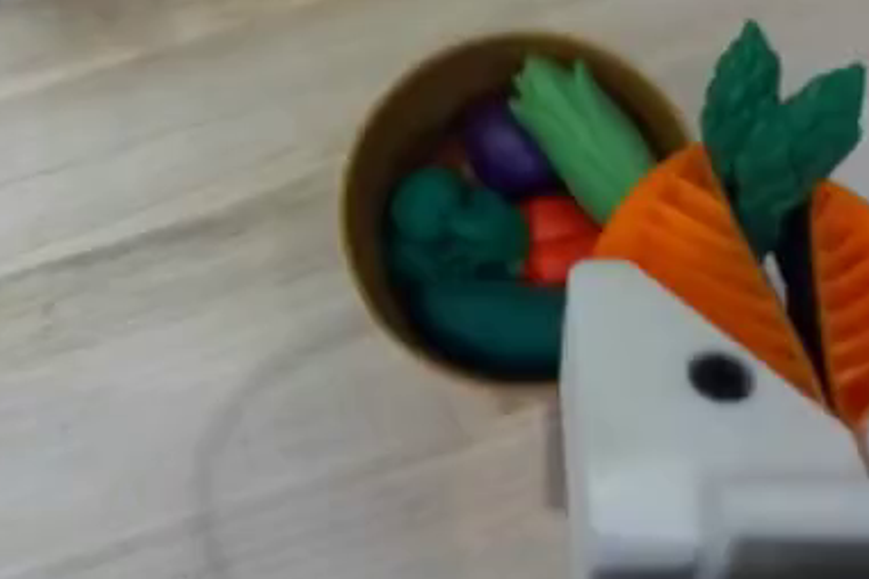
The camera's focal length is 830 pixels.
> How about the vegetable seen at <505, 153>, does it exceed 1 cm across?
Yes
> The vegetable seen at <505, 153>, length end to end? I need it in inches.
Approximately 1.8 in
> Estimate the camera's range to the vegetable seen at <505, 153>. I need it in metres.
Approximately 0.363 m
